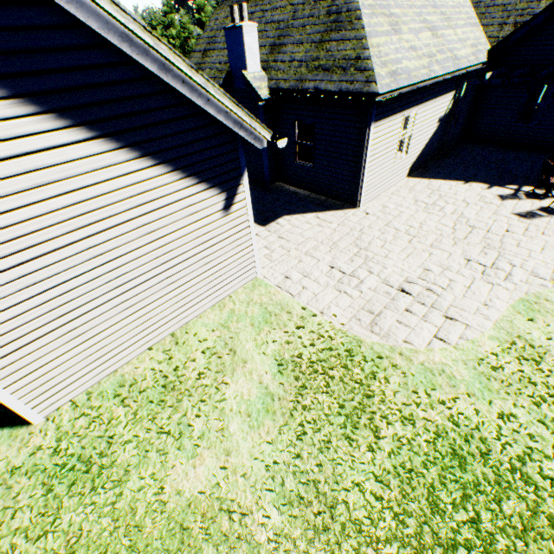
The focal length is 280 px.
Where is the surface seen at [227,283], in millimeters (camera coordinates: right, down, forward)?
(-1193, 156, 6641)

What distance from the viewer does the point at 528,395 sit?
14.8ft

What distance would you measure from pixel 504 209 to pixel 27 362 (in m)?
12.8

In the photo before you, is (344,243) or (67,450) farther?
(344,243)

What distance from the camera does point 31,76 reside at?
3.04 m

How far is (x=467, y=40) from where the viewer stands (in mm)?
11688

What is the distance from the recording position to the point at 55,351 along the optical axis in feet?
14.6

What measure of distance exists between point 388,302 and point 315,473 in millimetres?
3818

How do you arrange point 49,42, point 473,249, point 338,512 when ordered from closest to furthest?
point 49,42 < point 338,512 < point 473,249

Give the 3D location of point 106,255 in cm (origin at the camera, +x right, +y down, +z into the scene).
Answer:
(-270, -34, 440)

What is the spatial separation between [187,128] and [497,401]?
670 centimetres

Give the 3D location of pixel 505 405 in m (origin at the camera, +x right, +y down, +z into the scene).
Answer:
(3.68, 2.07, 4.46)

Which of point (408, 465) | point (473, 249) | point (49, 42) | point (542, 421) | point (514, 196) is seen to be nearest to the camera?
point (49, 42)

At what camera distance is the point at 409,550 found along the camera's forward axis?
3.28 metres

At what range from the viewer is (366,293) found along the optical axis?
6602 mm

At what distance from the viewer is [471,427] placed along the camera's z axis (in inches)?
167

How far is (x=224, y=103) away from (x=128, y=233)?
8.22ft

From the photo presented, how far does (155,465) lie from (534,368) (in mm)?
6541

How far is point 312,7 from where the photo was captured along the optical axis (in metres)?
9.75

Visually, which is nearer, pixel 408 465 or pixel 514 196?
pixel 408 465

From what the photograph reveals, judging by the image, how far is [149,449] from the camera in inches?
168

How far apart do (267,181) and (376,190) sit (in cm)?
442

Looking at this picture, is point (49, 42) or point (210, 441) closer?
point (49, 42)
